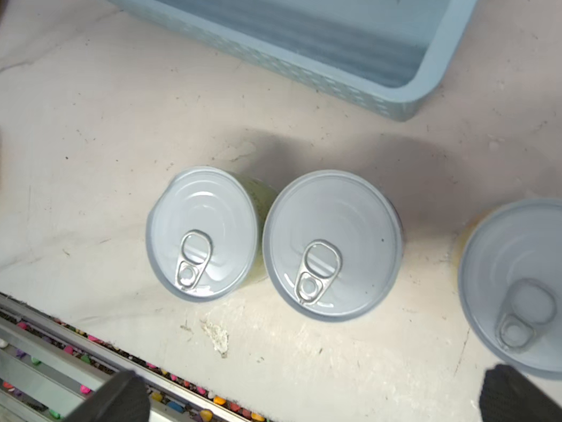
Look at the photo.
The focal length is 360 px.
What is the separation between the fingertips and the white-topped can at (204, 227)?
13.7cm

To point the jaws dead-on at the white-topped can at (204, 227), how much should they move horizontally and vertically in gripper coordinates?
left by 6.5cm, down by 3.1cm

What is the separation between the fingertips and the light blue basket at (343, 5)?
24.1cm

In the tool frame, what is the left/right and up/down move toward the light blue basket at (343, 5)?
right by 2.1cm, up by 7.8cm

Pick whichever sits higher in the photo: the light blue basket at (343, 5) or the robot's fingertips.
the light blue basket at (343, 5)

